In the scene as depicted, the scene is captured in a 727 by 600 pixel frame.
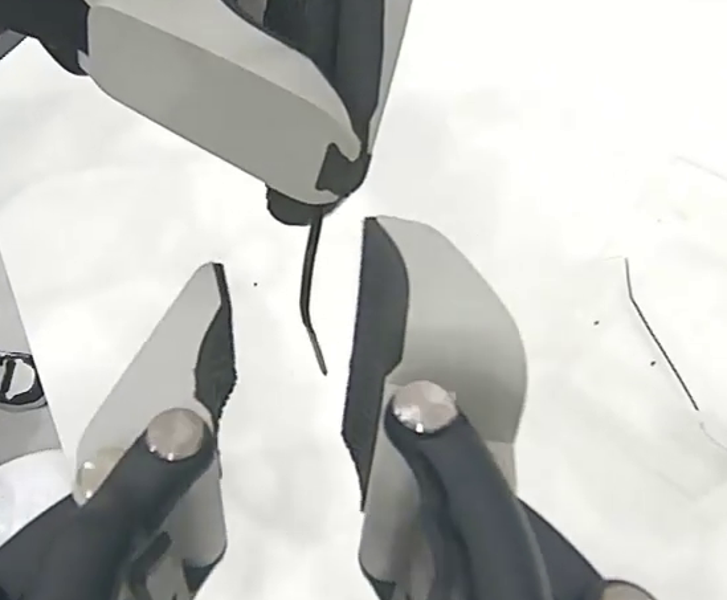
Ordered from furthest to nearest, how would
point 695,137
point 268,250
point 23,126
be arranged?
point 23,126, point 268,250, point 695,137

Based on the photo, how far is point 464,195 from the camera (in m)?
0.351

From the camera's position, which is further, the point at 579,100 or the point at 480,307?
the point at 579,100

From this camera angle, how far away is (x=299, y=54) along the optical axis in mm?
97

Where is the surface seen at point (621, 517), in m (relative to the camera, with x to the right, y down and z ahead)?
(0.105, 0.090, 0.284)

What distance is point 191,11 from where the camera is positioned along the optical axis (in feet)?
0.316

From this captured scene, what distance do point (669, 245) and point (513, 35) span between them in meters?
0.153

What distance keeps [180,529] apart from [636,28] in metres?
0.359

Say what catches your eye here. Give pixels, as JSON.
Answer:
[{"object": "thin dark strand", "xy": [311, 256]}]

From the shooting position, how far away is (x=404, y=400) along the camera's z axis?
0.086 m

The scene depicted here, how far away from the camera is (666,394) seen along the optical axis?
0.959 ft

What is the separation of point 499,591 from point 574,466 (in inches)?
9.48

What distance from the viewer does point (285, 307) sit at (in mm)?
364

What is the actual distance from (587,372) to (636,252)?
63 mm

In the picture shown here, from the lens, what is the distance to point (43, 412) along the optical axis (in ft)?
3.463

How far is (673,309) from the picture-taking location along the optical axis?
0.302 m

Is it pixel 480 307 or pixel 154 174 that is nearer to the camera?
pixel 480 307

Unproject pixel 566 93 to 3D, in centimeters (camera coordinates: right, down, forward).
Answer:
(11.0, -11.0, 34.8)
